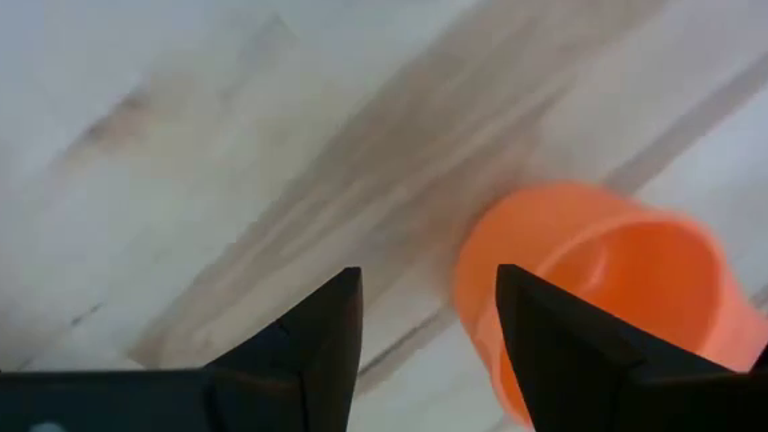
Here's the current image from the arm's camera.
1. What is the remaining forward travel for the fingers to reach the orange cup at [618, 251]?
Approx. 6.4 centimeters.
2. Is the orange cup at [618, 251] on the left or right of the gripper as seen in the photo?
Right, judging by the image.
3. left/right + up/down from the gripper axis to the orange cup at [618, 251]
Go 8.4 centimeters right and 2.1 centimeters down.
